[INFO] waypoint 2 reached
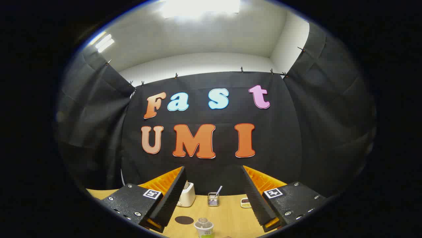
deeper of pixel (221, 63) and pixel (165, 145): Pixel (221, 63)
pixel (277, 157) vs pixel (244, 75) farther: Pixel (244, 75)
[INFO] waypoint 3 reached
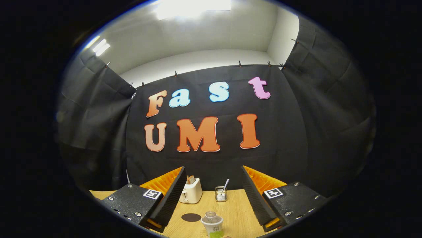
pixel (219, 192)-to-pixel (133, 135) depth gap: 33.3 centimetres
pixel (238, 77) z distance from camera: 88.7 centimetres
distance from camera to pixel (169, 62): 148.3 centimetres
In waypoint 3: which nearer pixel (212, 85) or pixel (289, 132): Pixel (289, 132)
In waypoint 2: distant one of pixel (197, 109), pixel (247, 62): Pixel (247, 62)
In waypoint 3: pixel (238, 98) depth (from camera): 82.0 centimetres
